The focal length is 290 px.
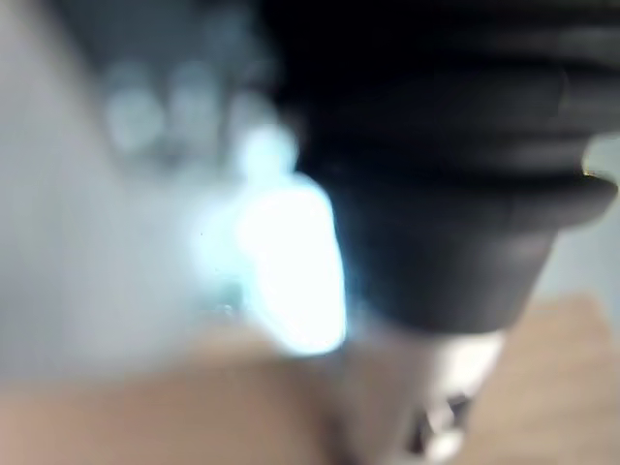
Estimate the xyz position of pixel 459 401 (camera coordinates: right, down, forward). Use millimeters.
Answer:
(78, 88, 162)

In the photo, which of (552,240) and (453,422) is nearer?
(552,240)

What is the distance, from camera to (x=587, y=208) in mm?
102

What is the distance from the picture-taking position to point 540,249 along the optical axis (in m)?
0.11

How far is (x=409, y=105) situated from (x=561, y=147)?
0.05m

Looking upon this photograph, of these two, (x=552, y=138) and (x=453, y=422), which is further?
(x=453, y=422)

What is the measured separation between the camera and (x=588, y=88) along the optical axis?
0.293 feet

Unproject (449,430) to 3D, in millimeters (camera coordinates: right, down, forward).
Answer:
(77, 110, 171)

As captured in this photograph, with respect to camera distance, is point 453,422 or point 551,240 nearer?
point 551,240

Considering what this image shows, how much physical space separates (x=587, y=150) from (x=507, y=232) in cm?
4.3

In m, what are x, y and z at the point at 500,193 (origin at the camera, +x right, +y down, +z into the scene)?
(0.061, -0.016, 0.098)

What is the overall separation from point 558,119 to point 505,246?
0.04 m

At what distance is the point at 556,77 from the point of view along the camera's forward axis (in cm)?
8.4

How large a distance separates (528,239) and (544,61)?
0.06 m

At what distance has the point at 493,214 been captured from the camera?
9.8 cm

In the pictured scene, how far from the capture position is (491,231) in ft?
0.33

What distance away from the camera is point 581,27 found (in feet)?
0.27

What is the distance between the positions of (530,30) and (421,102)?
0.107ft

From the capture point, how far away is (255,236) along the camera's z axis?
21.9cm

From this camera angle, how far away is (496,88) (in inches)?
3.43
